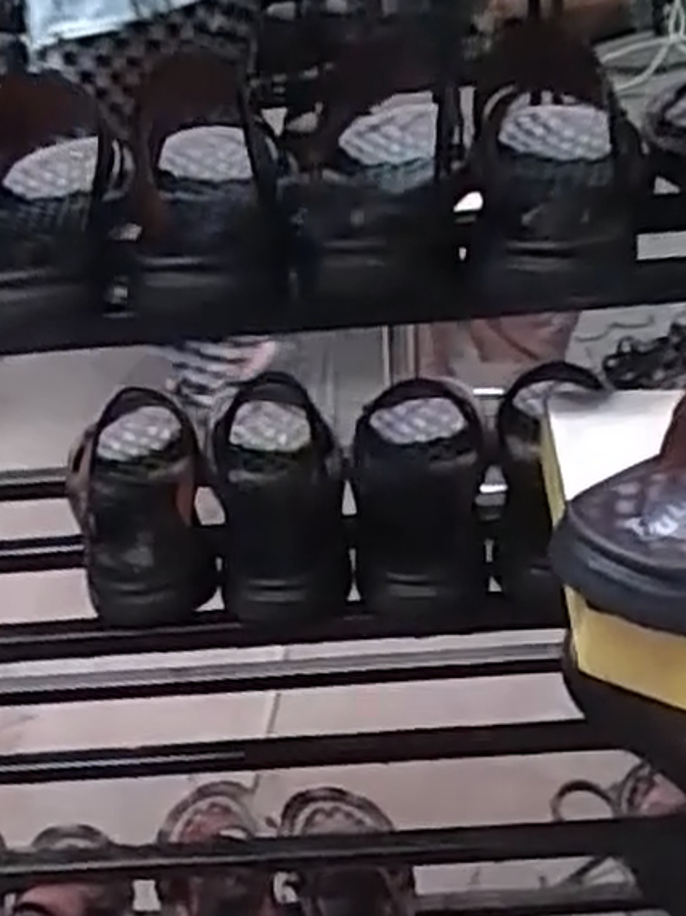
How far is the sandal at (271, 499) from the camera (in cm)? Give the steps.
Edges: (270, 371), (288, 625)
Real size ≈ 18.8 cm
Apparent size = √((288 − 270)² + (625 − 371)²) = 255 px
Focal length ≈ 1140 px
Distance from the camera = focal length × real size / apparent size = 1140 × 18.8 / 255 = 84.0 cm
